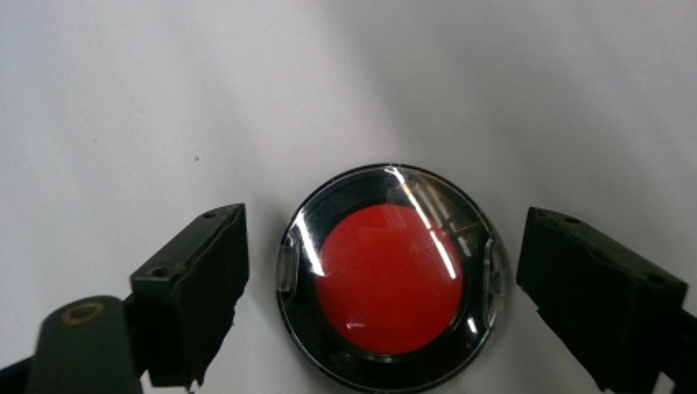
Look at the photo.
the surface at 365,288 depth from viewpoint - 0.100 metres
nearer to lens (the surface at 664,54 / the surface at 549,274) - The surface at 549,274
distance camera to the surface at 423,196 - 0.102 metres
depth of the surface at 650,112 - 0.108 metres
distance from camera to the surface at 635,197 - 0.105 metres
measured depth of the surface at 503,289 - 0.102 metres
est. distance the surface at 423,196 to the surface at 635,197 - 0.064 metres
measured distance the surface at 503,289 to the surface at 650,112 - 0.071 metres
